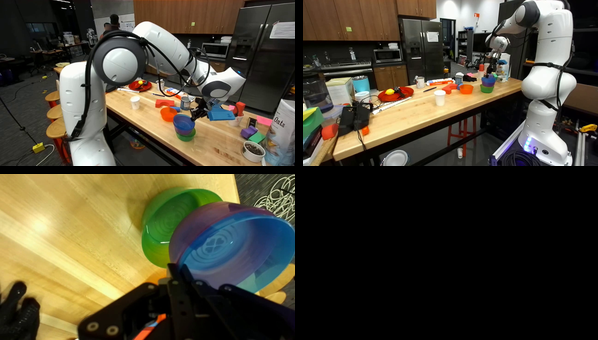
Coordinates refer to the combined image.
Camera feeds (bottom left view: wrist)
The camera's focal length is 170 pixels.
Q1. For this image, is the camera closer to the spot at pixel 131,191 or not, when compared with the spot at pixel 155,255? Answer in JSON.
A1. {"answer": true}

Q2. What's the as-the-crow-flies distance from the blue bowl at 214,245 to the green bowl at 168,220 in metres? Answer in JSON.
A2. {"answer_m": 0.079}

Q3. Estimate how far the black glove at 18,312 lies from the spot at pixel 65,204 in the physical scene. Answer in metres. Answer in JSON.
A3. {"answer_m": 0.213}

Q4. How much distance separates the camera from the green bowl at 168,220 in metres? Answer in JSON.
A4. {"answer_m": 0.249}

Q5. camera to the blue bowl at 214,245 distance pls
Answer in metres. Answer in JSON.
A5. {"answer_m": 0.201}

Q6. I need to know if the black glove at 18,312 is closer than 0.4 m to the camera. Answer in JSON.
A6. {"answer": true}

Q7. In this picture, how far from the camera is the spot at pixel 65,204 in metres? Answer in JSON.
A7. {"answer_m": 0.206}

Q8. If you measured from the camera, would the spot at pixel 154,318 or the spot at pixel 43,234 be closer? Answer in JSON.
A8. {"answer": "spot at pixel 154,318"}

